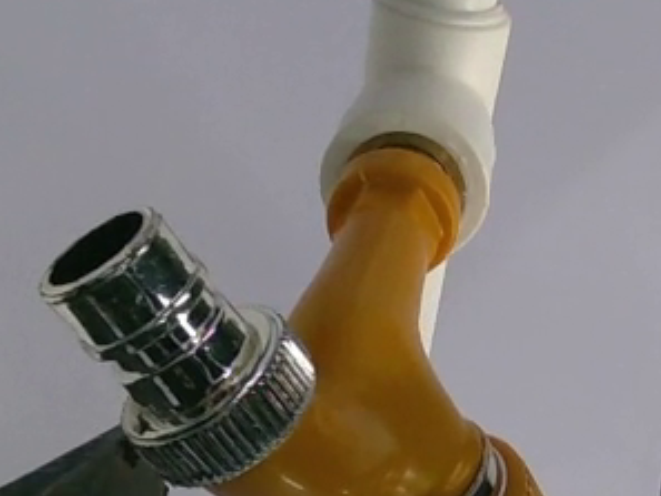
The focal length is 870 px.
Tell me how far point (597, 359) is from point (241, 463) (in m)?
0.63

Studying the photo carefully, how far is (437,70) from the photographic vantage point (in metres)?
0.20

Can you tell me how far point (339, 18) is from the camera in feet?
2.31

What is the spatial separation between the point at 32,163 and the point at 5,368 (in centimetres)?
17.5

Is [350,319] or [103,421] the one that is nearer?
[350,319]

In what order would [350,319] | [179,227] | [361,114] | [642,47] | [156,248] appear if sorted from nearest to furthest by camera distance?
[156,248], [350,319], [361,114], [642,47], [179,227]

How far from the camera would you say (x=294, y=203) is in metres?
0.73

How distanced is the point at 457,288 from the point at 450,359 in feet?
0.20

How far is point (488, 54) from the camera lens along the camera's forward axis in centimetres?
20.7

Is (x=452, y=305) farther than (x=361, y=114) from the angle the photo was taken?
Yes

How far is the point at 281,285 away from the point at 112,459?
0.61 m

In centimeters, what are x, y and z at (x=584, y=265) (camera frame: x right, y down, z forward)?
(20.6, 1.4, 69.1)

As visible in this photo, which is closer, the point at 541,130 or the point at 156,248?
the point at 156,248

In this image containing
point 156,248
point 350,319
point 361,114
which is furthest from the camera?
point 361,114

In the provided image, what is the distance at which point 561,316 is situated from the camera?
2.290 feet

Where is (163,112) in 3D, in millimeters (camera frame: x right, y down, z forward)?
(-131, -107, 724)

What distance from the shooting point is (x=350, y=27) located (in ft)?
2.31

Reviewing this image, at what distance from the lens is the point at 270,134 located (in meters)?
0.72

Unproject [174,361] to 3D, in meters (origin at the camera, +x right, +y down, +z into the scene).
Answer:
(-0.020, 0.015, 0.114)

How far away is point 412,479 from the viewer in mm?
134

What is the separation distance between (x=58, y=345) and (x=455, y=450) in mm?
666

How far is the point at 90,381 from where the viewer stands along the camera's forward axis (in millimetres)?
759

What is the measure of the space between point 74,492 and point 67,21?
663 mm
